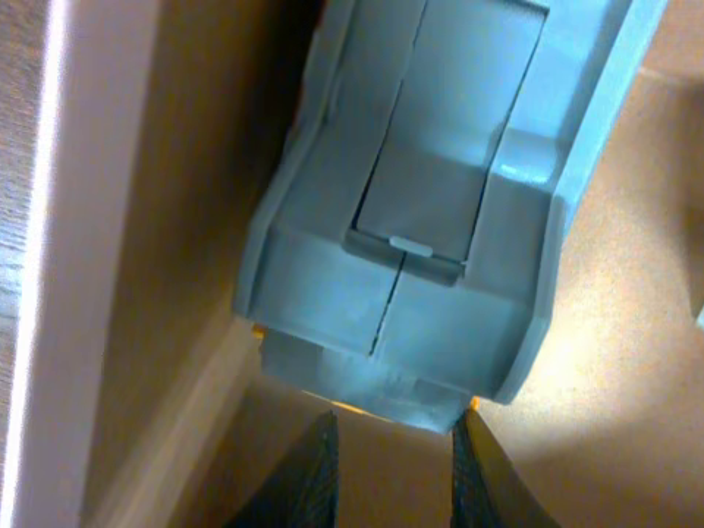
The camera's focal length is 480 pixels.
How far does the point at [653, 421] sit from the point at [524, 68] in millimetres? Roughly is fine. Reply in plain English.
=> About 128 millimetres, straight-line.
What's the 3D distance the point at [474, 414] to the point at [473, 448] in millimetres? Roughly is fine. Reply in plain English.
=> They're about 13 millimetres apart.
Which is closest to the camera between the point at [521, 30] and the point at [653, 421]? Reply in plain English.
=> The nearer one is the point at [521, 30].
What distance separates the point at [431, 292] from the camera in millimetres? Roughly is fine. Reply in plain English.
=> I'd estimate 77 millimetres.
